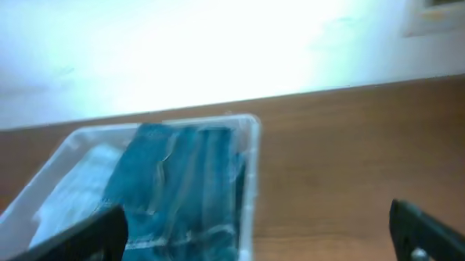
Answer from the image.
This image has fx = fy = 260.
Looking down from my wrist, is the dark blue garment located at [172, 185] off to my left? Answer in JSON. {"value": true}
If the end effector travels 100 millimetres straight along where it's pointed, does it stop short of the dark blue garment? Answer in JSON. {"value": true}
